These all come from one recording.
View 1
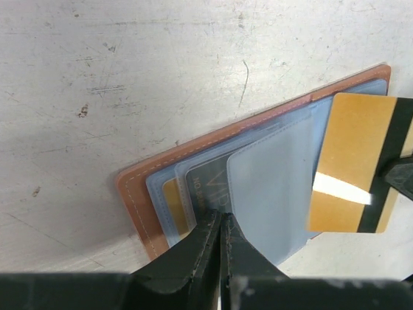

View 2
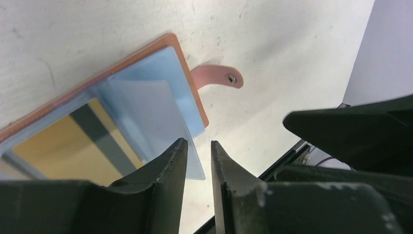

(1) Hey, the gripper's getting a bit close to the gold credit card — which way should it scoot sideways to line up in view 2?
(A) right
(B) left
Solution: B
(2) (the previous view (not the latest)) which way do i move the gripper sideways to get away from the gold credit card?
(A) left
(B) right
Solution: A
